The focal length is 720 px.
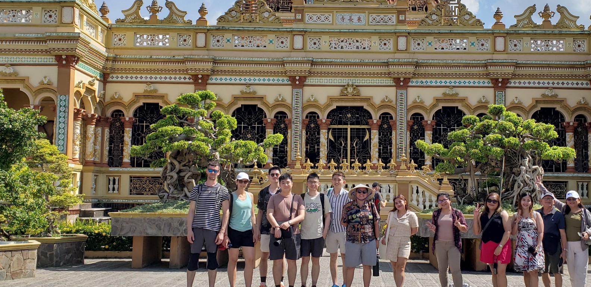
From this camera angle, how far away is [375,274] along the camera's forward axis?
9843 mm

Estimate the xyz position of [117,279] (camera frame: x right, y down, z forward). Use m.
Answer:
(-3.00, 2.29, 12.48)

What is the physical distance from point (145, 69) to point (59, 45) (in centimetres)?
300

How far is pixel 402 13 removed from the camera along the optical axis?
73.1 ft

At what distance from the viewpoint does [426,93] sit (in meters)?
22.2

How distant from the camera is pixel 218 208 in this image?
9.45m

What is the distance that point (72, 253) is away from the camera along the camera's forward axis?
1493 cm

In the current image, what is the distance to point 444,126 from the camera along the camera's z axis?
22.2 metres

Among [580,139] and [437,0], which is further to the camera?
[437,0]

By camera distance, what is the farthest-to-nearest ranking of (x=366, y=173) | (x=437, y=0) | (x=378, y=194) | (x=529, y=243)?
(x=437, y=0) → (x=366, y=173) → (x=378, y=194) → (x=529, y=243)

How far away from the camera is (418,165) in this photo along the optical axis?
22121 millimetres

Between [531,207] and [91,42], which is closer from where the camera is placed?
[531,207]

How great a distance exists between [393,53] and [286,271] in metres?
11.8

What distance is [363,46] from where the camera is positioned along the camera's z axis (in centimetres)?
2237

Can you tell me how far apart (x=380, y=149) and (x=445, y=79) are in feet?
9.80

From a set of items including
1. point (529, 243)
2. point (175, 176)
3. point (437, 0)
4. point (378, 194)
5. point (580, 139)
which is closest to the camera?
point (529, 243)

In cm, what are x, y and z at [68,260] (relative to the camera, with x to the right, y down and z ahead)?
(-453, 233, 1485)

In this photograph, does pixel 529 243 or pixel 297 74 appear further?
pixel 297 74

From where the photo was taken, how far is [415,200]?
689 inches

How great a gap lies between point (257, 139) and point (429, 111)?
544 centimetres

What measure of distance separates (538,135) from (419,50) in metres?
7.36

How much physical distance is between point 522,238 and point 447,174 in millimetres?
8950

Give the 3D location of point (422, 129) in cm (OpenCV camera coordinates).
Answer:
(399, -44, 2234)
